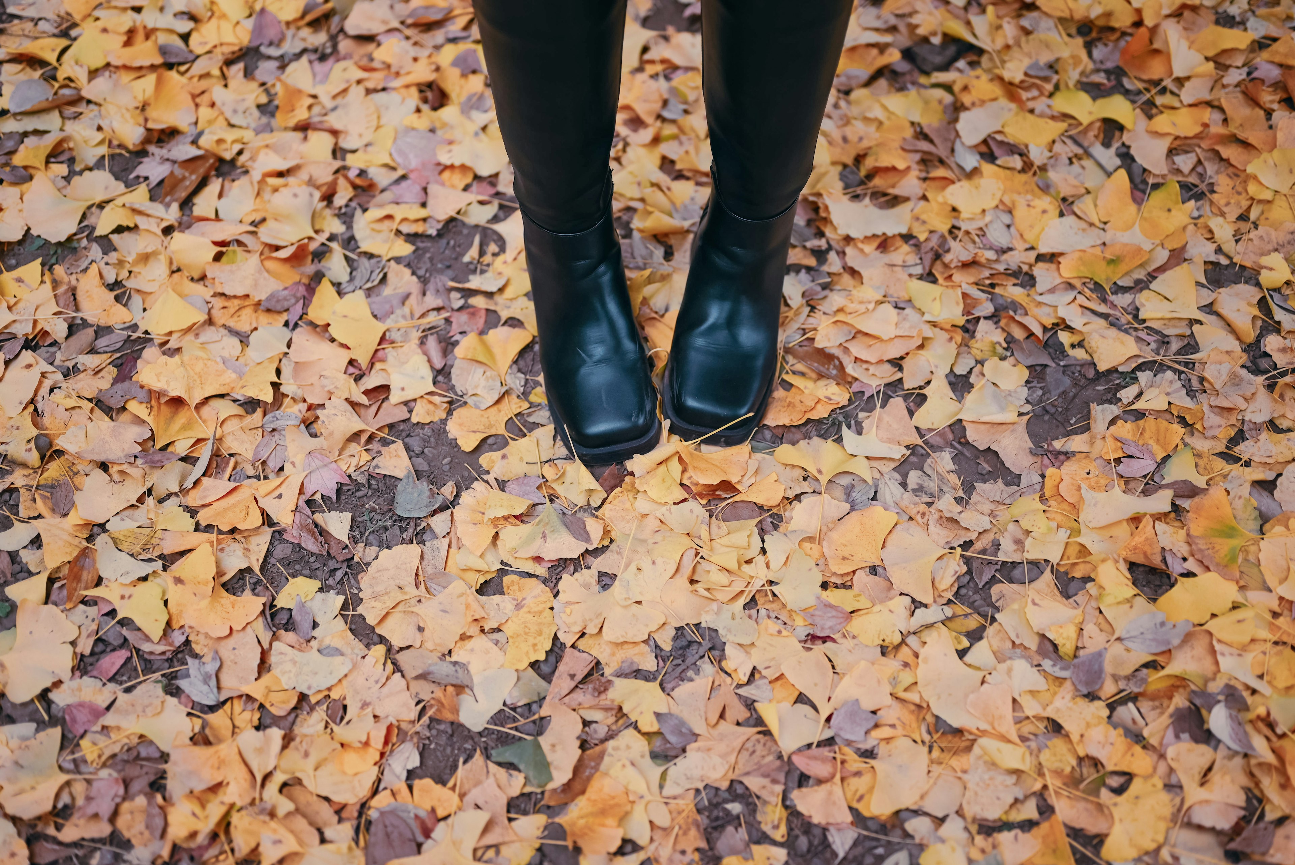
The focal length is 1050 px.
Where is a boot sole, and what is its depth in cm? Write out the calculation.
Position in the image: (610, 449)
Endpoints: (566, 448), (655, 445)
Span in the image = sqrt((655 - 566)^2 + (448 - 445)^2) = 89 px
Physical span: about 7.7 cm
Depth = focal length * physical span / span in the image = 1050 * 7.7 / 89 = 90.8 cm
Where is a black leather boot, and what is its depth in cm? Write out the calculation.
Position in the image: (590, 344)
Endpoints: (566, 235), (618, 461)
Span in the image = sqrt((618 - 566)^2 + (461 - 235)^2) = 232 px
Physical span: about 19.5 cm
Depth = focal length * physical span / span in the image = 1050 * 19.5 / 232 = 88.3 cm
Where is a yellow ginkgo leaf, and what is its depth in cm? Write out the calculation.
Position in the image: (823, 459)
Endpoints: (775, 450), (870, 468)
Span in the image = sqrt((870 - 775)^2 + (468 - 450)^2) = 97 px
Physical span: about 8.3 cm
Depth = focal length * physical span / span in the image = 1050 * 8.3 / 97 = 89.8 cm
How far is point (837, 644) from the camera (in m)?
0.81
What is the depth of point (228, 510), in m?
0.87
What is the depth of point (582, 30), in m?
0.68
